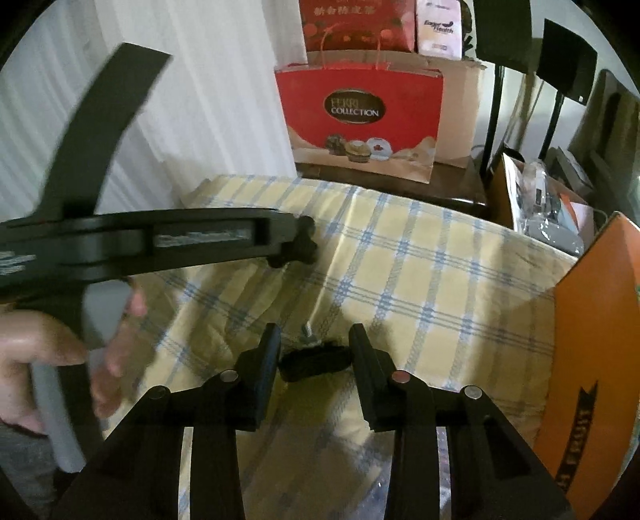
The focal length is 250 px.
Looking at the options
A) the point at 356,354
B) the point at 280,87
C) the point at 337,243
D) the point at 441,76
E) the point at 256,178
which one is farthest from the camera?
the point at 280,87

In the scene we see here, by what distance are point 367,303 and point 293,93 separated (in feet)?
1.451

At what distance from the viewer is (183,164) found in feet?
0.798

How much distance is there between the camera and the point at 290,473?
103mm

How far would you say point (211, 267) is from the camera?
194mm

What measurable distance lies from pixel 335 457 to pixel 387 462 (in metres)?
0.029

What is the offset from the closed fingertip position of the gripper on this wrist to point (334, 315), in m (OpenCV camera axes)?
(0.013, -0.005, 0.027)

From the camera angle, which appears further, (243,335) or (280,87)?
(280,87)

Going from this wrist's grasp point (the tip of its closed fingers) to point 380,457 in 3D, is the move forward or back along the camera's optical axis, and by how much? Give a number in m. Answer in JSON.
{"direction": "back", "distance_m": 0.027}

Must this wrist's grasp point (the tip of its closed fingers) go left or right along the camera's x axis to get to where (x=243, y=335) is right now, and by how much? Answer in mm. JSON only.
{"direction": "left", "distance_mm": 48}

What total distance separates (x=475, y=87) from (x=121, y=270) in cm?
57.4

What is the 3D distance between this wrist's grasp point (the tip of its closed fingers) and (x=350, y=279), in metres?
0.054

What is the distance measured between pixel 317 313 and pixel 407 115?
396 mm

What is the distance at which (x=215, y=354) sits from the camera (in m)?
0.151

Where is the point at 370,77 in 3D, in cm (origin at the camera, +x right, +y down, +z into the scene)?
(9.7, -32.3, 32.2)

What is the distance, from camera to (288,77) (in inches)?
14.61

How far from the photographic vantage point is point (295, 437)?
11.6 centimetres

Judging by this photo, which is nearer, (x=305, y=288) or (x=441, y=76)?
(x=305, y=288)

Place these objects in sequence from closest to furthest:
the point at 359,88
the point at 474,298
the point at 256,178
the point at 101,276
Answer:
the point at 101,276 → the point at 474,298 → the point at 256,178 → the point at 359,88

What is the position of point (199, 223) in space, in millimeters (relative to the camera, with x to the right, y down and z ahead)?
(-40, -15, 80)

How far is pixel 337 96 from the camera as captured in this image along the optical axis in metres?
0.377

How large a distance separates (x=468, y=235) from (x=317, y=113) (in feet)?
1.293

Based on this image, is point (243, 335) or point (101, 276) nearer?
point (101, 276)

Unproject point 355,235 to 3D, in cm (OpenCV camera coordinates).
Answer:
(3.3, -2.4, 18.8)

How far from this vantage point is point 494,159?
568mm

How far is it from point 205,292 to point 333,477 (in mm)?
158

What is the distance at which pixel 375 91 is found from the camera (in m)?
0.343
